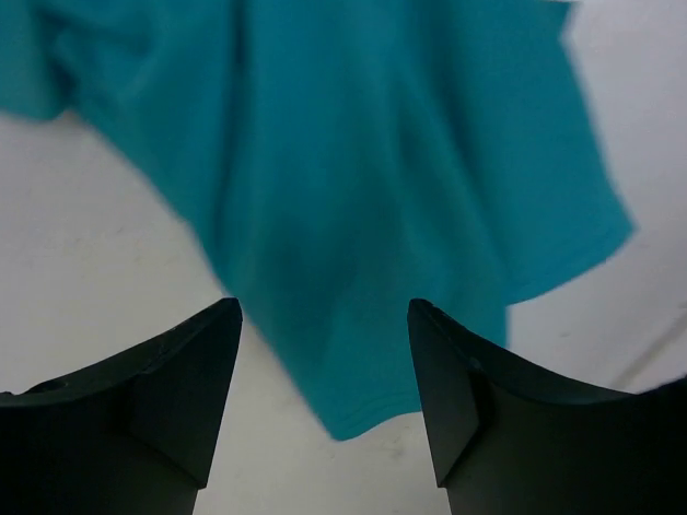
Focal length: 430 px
| estimated depth of the surface at <414, 195> | 180 mm |
| real distance the surface at <423, 68> to the surface at <526, 222> | 74 mm |
| distance from camera to the surface at <30, 62> | 149 mm |
